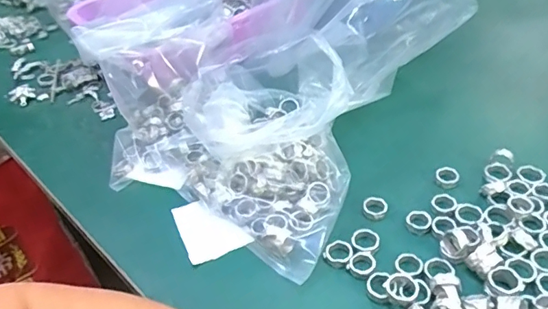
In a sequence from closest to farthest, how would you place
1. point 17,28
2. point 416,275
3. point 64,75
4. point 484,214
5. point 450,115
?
point 416,275, point 484,214, point 450,115, point 64,75, point 17,28

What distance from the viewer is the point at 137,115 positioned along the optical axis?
52.7cm

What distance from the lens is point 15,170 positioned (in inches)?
37.11

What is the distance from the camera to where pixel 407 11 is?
0.43 metres

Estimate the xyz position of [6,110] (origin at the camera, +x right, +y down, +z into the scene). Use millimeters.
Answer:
(-342, -57, 614)

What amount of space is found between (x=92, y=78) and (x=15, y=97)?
3.74 inches

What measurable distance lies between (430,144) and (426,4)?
0.454 ft

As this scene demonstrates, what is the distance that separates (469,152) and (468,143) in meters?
0.01

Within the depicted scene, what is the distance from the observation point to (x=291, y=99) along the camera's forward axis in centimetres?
49.0

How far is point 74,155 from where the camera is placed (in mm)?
524

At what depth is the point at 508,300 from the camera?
316mm

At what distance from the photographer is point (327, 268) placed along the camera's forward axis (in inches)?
14.79

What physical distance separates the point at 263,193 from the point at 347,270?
0.10 metres

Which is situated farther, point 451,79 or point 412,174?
point 451,79

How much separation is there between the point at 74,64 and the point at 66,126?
156mm

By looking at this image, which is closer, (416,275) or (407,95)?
(416,275)

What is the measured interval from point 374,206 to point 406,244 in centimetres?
4.7

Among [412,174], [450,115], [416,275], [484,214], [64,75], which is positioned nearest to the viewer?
[416,275]

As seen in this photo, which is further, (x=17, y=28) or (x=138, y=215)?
(x=17, y=28)

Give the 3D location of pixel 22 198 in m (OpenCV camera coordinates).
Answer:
(-0.496, 0.086, 0.949)

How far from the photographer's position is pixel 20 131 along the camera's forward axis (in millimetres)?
555

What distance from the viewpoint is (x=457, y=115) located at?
506mm

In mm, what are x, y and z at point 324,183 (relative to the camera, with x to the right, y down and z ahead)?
(44, 26, 417)
